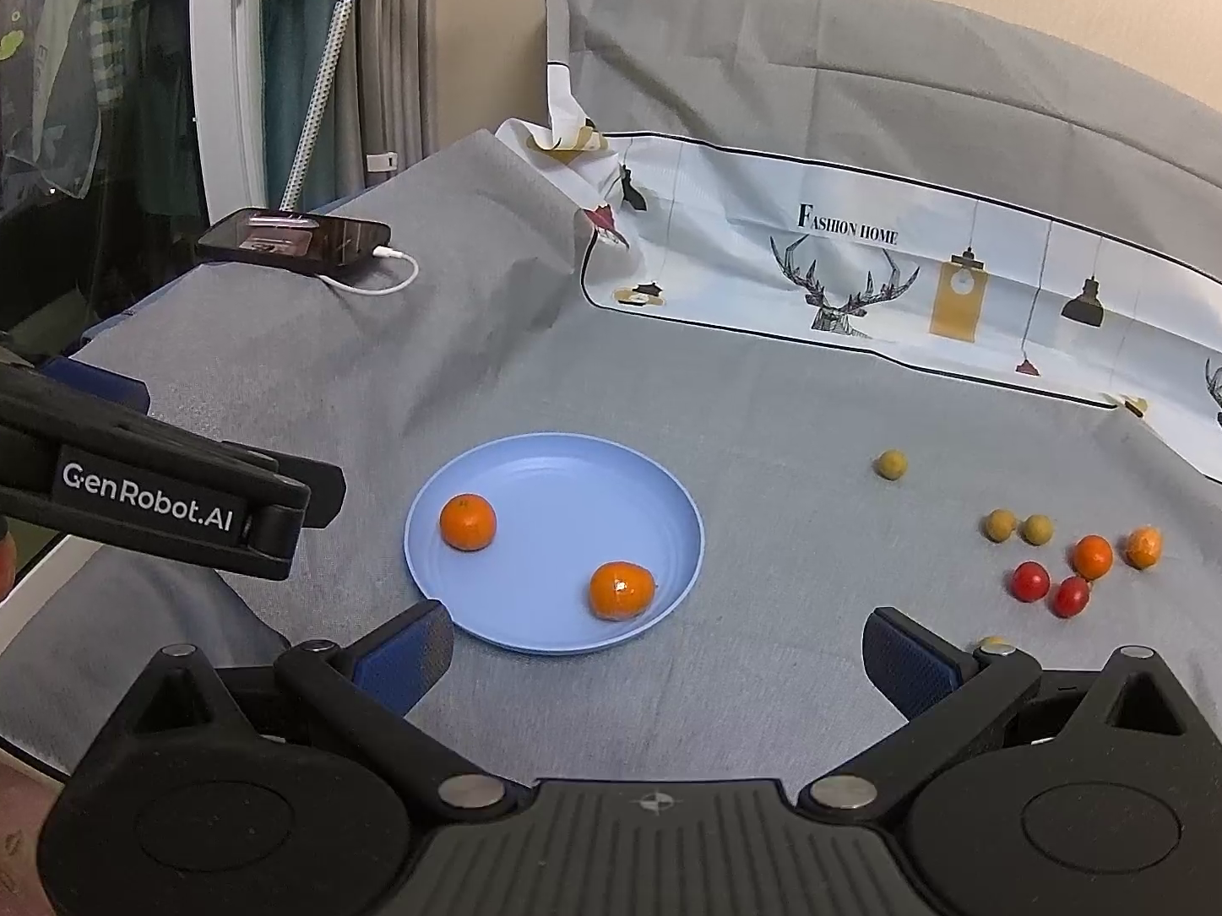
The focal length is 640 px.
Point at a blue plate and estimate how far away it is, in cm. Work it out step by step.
Position in the image: (578, 505)
Endpoints: (404, 543), (703, 543)
Size in the image = 703 − 404 = 299 px
Physical size ≈ 20.0 cm
Distance = focal length × physical size / size in the image = 640 × 20.0 / 299 = 42.8 cm
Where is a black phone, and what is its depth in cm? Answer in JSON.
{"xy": [273, 238], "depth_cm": 40.4}
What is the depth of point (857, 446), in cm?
56.3
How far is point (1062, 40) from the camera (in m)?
0.536
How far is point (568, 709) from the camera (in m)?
0.341
